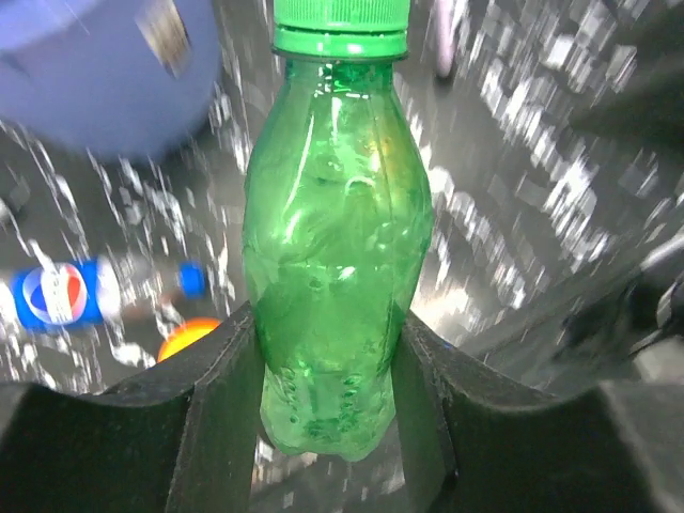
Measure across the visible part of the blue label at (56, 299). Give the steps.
Actual size ≈ 5.7 cm
Edge pixels: (53, 266), (60, 326)
Size in pixels = sqrt((60 - 53)^2 + (326 - 266)^2) = 60 px
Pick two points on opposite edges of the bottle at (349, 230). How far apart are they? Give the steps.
Actual size ≈ 4.6 cm
Edge pixels: (244, 230), (431, 230)
Size in pixels = 431 - 244 = 187 px
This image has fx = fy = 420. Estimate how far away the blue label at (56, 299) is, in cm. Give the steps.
Depth = focal length * actual size / size in pixels = 420 * 5.7 / 60 = 39.9 cm
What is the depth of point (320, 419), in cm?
13.6
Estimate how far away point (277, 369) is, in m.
0.125
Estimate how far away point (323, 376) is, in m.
0.120
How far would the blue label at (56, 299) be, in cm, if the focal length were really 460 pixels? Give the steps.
Depth = focal length * actual size / size in pixels = 460 * 5.7 / 60 = 43.7 cm
